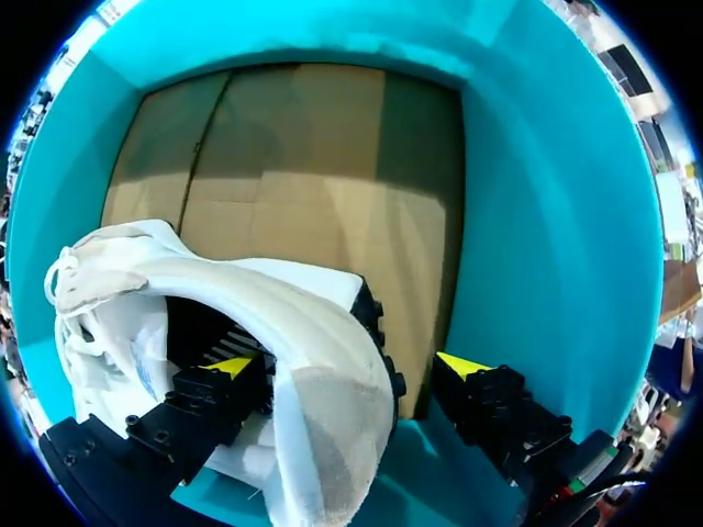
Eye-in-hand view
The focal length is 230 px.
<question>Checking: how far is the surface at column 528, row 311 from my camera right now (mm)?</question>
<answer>76 millimetres</answer>
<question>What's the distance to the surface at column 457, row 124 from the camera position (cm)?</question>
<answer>15.3 centimetres</answer>
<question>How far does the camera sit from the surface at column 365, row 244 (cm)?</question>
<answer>14.8 centimetres</answer>
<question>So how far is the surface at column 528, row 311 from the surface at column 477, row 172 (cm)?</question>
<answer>10.0 centimetres</answer>
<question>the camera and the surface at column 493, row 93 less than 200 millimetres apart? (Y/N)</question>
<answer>Y</answer>
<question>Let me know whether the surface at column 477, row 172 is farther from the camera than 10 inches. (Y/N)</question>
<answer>N</answer>
